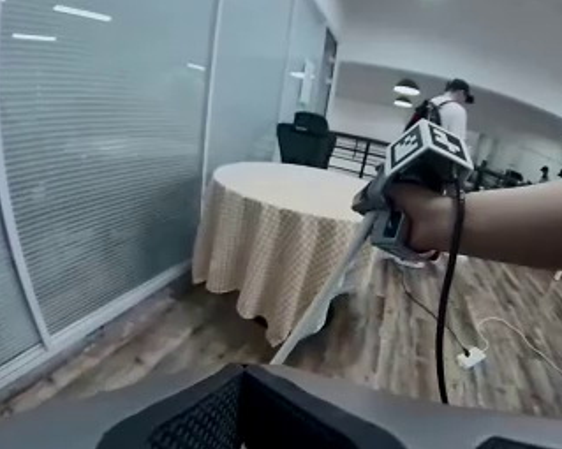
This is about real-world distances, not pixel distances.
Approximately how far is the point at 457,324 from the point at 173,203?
6.472 ft

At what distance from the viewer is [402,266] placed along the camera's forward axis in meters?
2.337

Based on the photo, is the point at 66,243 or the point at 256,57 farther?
the point at 256,57

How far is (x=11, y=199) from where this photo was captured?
602mm

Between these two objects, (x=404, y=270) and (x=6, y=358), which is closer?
(x=6, y=358)

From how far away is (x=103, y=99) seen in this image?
0.831m

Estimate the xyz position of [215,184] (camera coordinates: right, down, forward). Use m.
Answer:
(-0.272, -0.174, 1.095)

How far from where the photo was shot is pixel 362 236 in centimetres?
42.7

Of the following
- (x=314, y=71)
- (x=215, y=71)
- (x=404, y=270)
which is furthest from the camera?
(x=314, y=71)

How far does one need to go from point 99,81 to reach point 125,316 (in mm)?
1110

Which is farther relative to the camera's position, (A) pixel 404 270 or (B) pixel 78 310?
(A) pixel 404 270

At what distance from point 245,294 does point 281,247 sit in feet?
0.802

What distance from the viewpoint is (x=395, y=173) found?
0.313 metres

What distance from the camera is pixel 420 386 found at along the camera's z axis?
1120 millimetres

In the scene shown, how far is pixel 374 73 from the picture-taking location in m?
4.246

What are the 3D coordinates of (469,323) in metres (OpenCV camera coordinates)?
(1.338, 0.669, 1.649)

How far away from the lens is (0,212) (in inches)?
22.61

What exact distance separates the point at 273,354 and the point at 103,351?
793mm

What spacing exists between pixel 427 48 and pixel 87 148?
14.997ft

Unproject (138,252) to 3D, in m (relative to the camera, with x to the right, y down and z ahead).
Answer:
(-0.732, 0.144, 1.245)

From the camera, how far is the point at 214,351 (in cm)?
112.5

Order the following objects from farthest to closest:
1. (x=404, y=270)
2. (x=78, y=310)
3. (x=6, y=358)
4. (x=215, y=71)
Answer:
(x=404, y=270) > (x=215, y=71) > (x=78, y=310) > (x=6, y=358)

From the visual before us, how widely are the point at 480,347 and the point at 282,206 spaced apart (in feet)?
5.178
